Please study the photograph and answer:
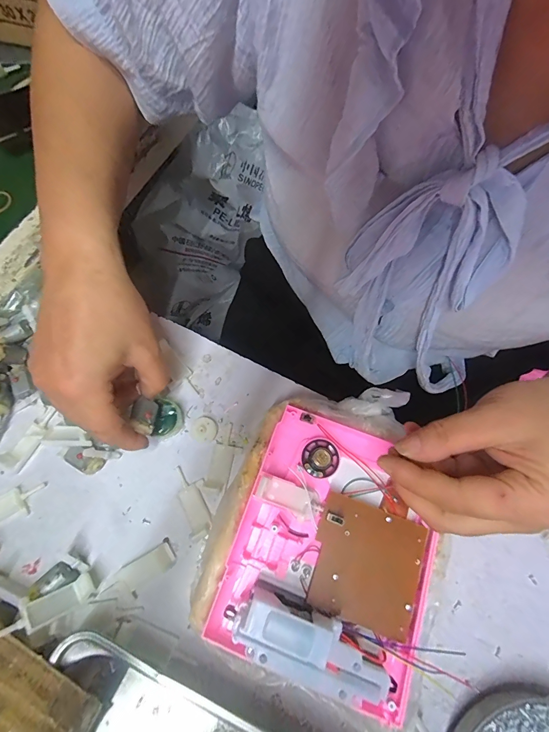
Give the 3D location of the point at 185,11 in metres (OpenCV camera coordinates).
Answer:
(-0.049, -0.197, 0.192)

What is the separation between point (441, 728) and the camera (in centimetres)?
23.8

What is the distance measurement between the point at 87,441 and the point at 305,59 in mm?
295

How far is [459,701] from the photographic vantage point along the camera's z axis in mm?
245

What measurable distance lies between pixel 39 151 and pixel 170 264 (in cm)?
52.9

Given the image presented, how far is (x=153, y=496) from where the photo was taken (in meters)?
0.286

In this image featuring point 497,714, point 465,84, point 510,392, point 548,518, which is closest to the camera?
point 465,84

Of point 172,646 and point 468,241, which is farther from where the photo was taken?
point 172,646

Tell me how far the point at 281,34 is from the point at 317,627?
1.074ft

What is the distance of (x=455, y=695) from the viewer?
9.69 inches

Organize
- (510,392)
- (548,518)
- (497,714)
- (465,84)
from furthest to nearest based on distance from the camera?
(497,714) > (510,392) > (548,518) > (465,84)

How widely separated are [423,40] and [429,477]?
0.198m

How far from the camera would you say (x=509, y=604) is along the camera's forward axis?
0.266 metres

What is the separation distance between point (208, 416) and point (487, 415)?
0.213m

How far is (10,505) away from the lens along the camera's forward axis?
280 millimetres

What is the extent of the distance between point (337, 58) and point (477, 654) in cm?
39.1

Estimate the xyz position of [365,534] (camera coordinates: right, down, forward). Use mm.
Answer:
(65, 119, 246)

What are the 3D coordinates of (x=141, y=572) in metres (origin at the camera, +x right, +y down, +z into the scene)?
(-0.101, 0.156, 0.262)

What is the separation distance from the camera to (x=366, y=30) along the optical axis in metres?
0.148

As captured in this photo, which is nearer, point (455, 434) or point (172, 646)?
point (455, 434)

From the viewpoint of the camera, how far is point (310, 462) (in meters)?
0.262

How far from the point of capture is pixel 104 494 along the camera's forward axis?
0.287 m
